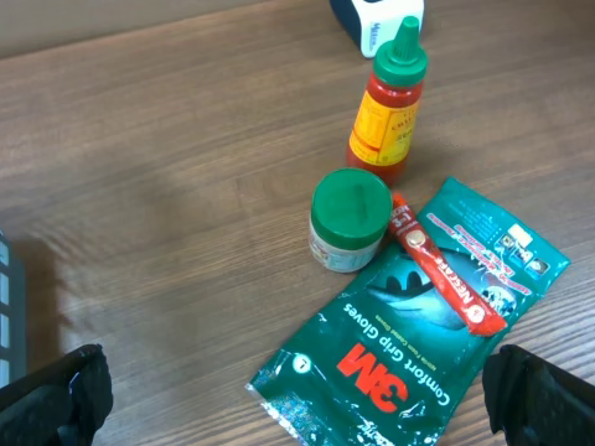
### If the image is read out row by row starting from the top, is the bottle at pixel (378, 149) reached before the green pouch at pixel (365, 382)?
yes

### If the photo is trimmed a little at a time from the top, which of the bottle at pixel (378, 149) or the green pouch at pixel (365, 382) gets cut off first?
the bottle

